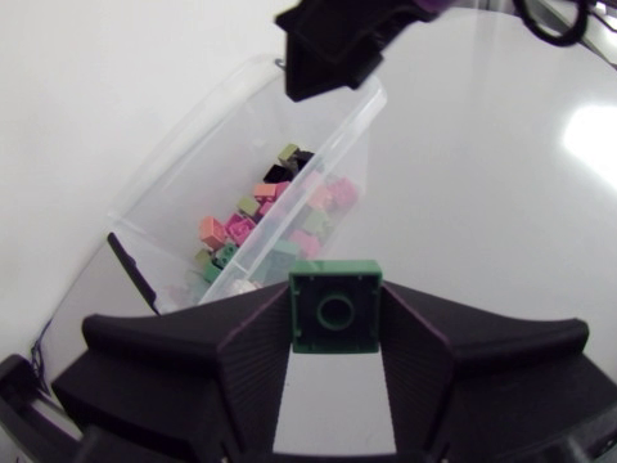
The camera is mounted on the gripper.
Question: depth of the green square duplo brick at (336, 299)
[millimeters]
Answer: Approx. 99 millimeters

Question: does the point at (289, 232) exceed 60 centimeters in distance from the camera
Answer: No

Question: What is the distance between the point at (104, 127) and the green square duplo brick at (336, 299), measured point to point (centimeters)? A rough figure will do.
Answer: Approx. 51 centimeters

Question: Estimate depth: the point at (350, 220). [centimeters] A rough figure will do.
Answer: Approx. 39 centimeters

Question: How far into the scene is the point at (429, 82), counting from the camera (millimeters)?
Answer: Approx. 462 millimeters

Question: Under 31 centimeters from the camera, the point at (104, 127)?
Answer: No

